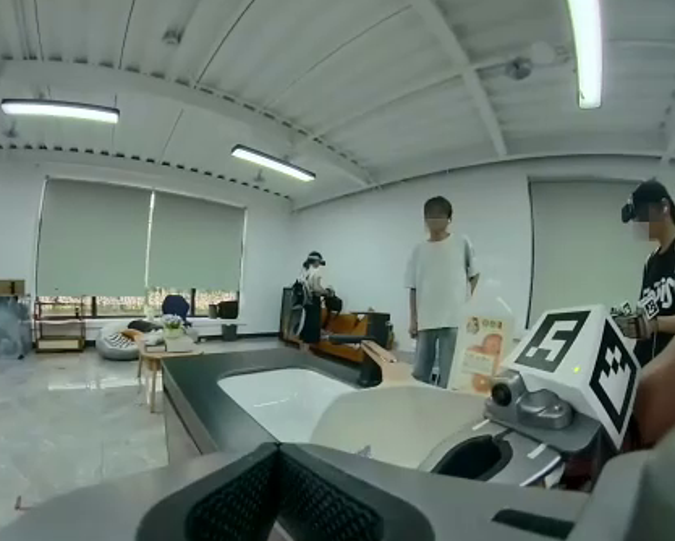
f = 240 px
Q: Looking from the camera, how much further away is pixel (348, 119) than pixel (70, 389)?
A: 1.40 metres.
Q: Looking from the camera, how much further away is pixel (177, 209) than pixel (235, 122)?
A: 1.34 metres.
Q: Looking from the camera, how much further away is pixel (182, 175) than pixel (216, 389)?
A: 3.02 metres.
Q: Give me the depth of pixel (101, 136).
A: 2.12 metres.
